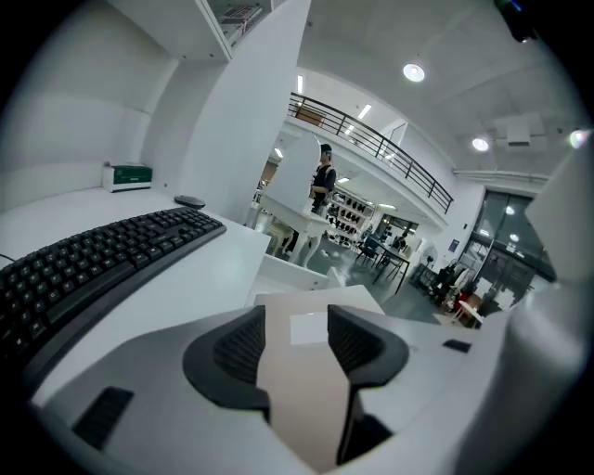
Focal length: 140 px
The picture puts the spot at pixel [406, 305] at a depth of 230.5 centimeters.
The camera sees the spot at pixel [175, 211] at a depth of 26.6 centimeters.
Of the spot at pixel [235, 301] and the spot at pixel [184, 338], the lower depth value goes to the spot at pixel [184, 338].
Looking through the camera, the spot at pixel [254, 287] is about 38.6 centimeters away.
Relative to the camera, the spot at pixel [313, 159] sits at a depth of 132.8 centimeters.
